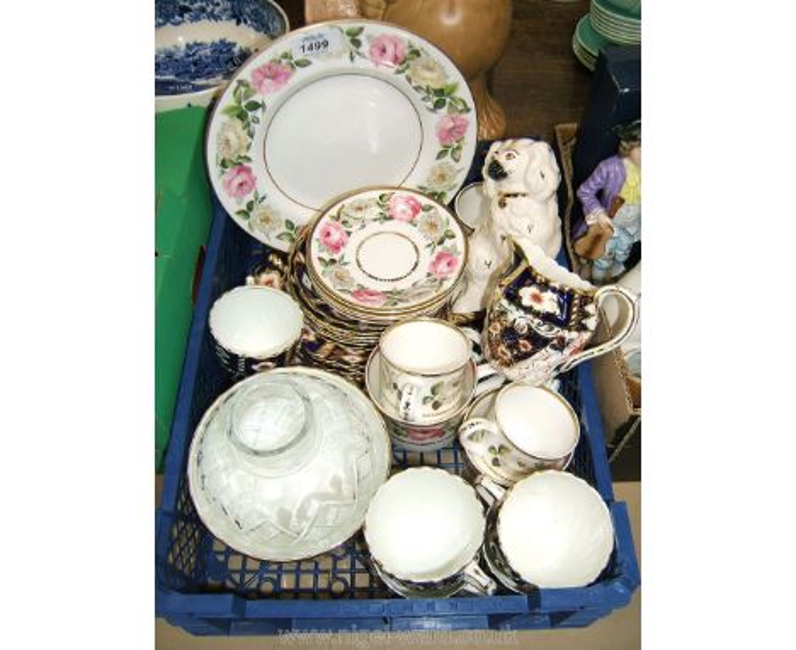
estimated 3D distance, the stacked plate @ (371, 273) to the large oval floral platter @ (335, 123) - 0.168 m
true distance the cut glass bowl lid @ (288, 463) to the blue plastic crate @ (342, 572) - 0.196 m
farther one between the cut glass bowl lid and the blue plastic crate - The blue plastic crate
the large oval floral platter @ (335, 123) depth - 1.041 m
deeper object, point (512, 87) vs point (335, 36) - Point (512, 87)
